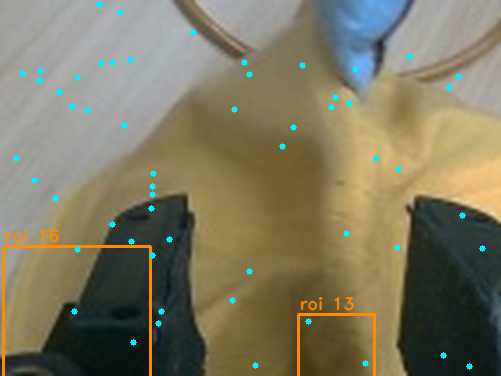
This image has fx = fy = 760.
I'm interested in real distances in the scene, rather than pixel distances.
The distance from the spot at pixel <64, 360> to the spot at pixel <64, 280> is 18.4 cm.
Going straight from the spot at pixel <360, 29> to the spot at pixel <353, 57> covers 0.5 cm.
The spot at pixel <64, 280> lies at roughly 25.2 cm from the camera.
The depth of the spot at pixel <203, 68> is 29.4 cm.
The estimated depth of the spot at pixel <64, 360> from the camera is 7.4 cm.
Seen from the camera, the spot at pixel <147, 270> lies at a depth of 8.6 cm.
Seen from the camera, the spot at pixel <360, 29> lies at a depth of 14.0 cm.
